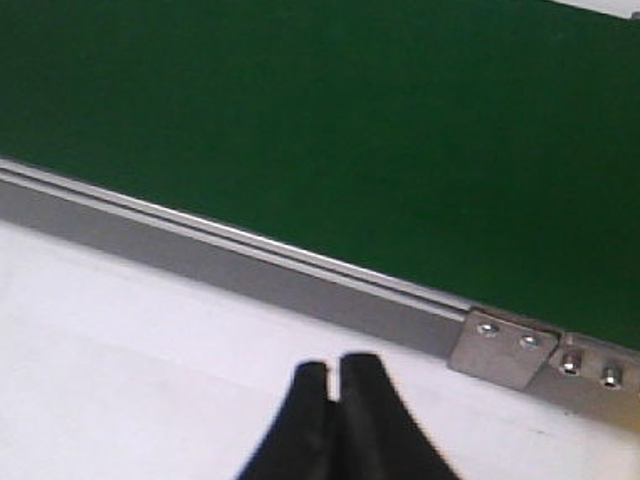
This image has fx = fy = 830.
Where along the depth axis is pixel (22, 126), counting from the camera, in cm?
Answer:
33 centimeters
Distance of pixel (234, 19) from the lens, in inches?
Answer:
14 inches
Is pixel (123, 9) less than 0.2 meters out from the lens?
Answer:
no
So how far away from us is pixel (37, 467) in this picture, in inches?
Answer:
14 inches
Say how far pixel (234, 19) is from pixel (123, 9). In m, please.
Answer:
0.05 meters
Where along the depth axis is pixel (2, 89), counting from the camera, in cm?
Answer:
34 centimeters
